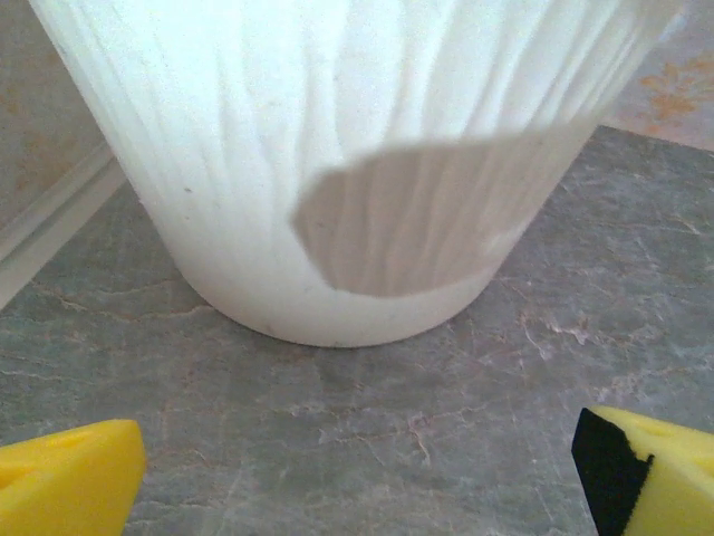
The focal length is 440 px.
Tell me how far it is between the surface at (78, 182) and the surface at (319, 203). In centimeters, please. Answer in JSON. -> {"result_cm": 23.7}
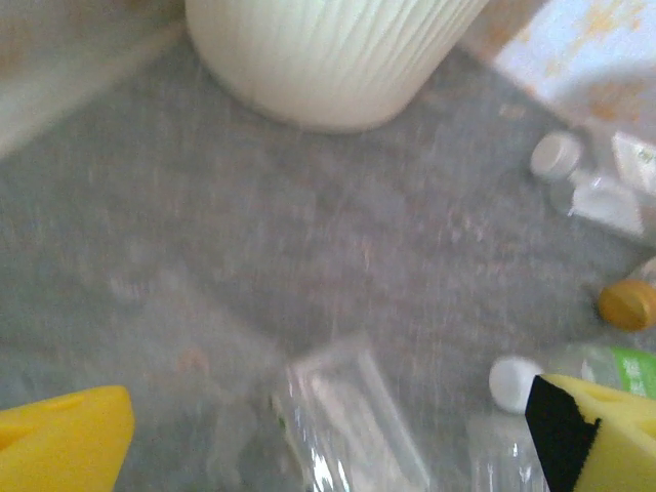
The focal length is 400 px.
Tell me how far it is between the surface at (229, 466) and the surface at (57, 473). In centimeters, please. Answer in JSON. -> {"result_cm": 16.4}
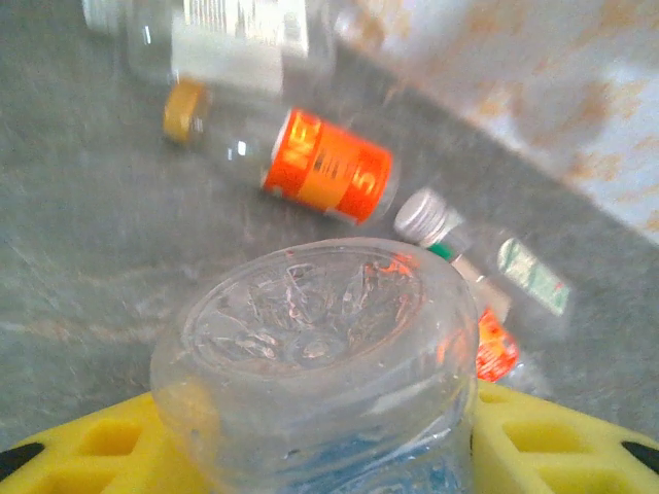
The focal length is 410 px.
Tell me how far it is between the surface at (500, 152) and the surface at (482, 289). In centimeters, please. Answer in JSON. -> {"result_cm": 16.2}
